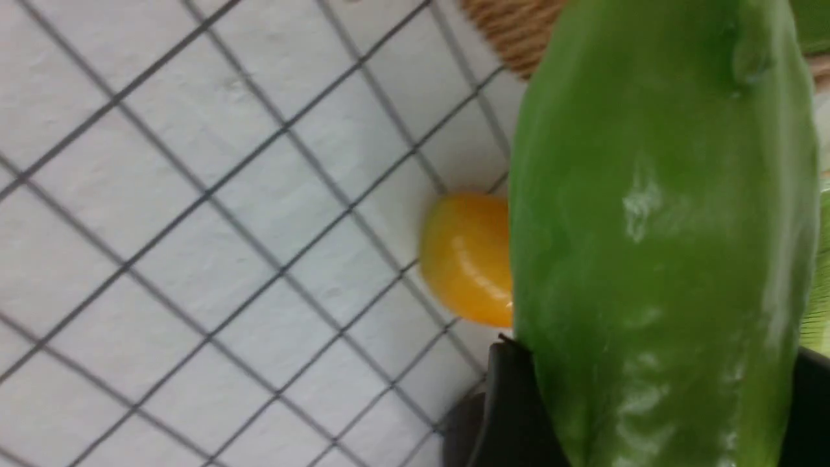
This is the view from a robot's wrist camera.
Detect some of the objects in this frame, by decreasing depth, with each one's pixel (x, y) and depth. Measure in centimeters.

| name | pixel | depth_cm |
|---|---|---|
| orange plastic object | [464, 259] | 25.9 |
| brown woven basket | [519, 31] | 23.2 |
| black wire rack | [22, 179] | 20.2 |
| light green object | [663, 196] | 8.2 |

